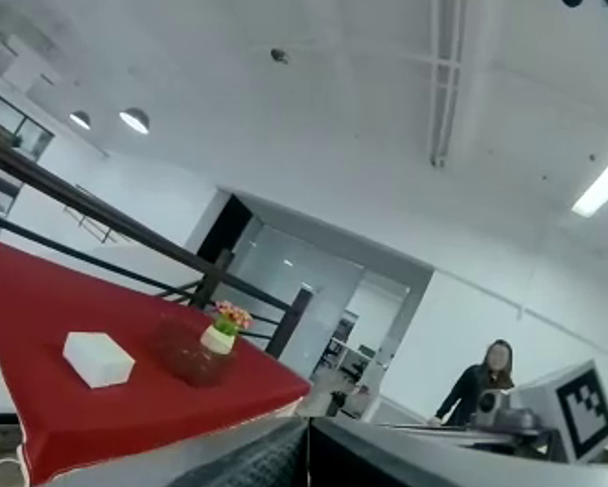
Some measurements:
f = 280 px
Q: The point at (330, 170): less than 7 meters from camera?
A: yes
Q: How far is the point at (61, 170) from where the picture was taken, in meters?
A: 5.662
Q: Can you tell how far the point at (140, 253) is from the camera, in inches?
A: 108.1
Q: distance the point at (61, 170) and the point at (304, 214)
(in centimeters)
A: 655.2
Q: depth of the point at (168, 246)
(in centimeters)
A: 138.2
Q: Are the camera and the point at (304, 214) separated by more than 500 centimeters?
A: no
